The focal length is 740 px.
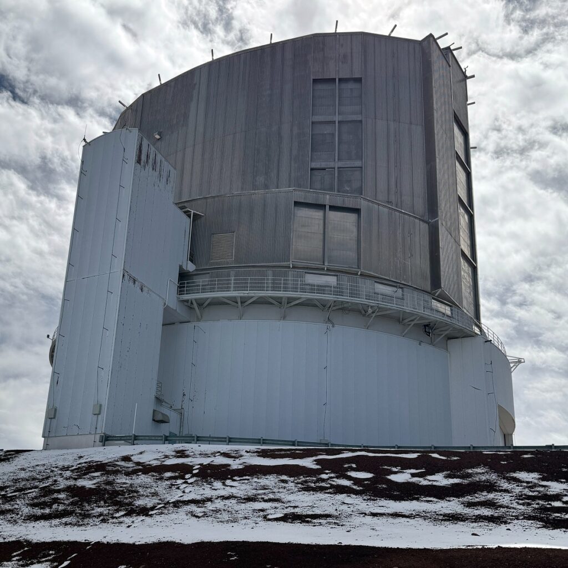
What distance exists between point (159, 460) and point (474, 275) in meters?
30.2

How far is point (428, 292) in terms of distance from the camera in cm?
4197

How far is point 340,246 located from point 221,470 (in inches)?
788

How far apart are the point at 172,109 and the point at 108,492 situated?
109 feet

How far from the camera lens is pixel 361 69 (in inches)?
1812

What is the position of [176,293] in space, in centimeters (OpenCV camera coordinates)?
(-565, 48, 3862)

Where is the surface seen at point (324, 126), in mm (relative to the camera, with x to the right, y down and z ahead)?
(2455, -9635, 45062)

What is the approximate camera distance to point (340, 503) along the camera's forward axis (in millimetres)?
18719

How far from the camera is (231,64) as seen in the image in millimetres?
47531

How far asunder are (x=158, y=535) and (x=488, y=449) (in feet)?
53.5

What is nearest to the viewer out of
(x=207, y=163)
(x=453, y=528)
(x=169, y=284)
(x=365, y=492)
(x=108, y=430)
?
(x=453, y=528)

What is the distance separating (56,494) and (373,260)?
23.7 meters

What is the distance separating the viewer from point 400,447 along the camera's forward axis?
31.3 meters

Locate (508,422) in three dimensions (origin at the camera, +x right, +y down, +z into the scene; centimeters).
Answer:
(1359, 842, 4472)

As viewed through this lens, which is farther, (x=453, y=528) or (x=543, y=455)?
(x=543, y=455)

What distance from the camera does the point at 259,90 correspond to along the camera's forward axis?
151 feet

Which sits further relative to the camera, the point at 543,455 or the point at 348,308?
the point at 348,308

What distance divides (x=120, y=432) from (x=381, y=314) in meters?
15.5

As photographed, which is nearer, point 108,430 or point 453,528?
point 453,528

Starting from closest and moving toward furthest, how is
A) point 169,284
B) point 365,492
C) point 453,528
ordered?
point 453,528 → point 365,492 → point 169,284

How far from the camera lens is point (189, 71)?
49.4 metres

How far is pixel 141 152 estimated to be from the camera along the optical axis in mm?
36656

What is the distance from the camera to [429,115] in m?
45.7
